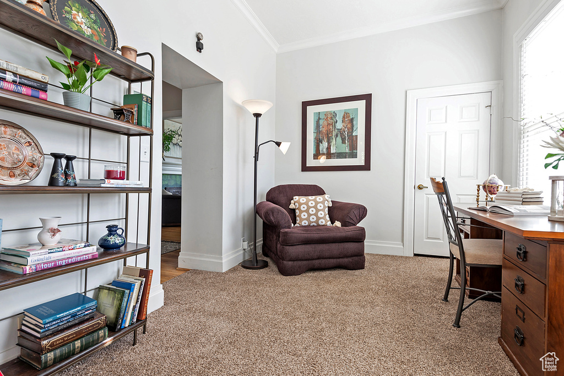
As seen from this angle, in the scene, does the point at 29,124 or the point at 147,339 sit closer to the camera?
the point at 29,124

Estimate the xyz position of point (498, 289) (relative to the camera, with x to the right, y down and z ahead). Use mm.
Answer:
(1591, 744, 2090)

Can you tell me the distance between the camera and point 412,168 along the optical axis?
3.50 metres

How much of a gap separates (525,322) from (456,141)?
2.63 metres

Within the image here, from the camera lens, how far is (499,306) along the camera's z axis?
2008 millimetres

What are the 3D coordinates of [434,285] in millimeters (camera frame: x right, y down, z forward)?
(1307, 837, 2443)

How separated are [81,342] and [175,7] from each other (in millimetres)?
2285

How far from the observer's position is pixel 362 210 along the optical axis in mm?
3090

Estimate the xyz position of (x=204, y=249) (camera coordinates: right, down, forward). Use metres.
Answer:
(-0.80, 0.63, 2.93)

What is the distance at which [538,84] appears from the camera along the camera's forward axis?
8.29ft

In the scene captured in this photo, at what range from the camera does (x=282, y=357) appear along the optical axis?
1404 millimetres

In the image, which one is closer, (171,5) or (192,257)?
(171,5)

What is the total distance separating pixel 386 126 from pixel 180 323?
3137 mm

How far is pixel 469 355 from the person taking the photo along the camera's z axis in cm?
142

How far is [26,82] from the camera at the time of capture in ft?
3.50

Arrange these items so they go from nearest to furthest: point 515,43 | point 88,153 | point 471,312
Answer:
point 88,153 < point 471,312 < point 515,43

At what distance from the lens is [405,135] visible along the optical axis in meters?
3.52

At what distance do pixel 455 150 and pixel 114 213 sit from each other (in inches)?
139

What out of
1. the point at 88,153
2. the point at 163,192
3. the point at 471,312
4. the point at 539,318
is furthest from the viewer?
the point at 163,192

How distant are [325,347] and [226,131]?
2.15 metres

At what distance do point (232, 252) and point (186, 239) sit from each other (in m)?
0.51

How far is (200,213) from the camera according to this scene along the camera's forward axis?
2.96m

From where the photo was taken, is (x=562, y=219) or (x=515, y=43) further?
(x=515, y=43)
